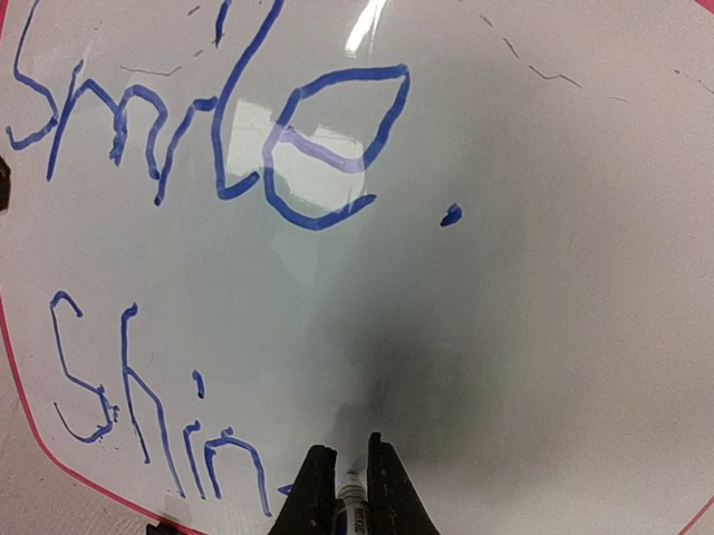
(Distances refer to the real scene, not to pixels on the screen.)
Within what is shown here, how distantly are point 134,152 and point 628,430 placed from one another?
0.216 m

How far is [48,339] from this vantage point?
145 mm

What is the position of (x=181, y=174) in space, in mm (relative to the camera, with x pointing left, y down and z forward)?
(53, -30, 112)

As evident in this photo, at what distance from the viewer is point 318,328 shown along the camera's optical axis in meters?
0.122

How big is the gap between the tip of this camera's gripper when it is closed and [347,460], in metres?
0.052

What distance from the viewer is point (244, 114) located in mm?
104

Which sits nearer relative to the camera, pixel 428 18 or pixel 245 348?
pixel 428 18

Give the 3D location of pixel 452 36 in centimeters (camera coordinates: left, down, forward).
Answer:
(-2.8, -6.4, 9.0)

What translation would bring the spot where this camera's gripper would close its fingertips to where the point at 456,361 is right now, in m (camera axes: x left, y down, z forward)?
(-0.033, -0.021, 0.026)

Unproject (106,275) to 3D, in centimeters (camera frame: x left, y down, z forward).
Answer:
(9.3, 0.3, 12.8)

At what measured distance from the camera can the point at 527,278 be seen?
0.108 m

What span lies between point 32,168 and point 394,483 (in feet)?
0.560

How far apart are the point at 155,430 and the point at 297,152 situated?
0.454ft

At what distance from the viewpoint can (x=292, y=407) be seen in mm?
134

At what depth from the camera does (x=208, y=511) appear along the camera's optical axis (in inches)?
6.51

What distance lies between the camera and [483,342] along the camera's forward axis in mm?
117

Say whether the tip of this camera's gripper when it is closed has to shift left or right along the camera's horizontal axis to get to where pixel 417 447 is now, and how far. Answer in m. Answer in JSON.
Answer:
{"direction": "right", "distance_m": 0.024}

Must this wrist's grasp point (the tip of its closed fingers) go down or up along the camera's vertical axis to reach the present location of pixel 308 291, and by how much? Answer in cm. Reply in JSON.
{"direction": "up", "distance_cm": 4.4}

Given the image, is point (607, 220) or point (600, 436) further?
point (600, 436)

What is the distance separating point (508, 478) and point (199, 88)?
0.602 feet

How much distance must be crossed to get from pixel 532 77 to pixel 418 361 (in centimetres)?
9.4

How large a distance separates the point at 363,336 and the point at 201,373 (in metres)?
0.065

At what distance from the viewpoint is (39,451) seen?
0.196 metres

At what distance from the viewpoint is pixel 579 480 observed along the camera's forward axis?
131 millimetres
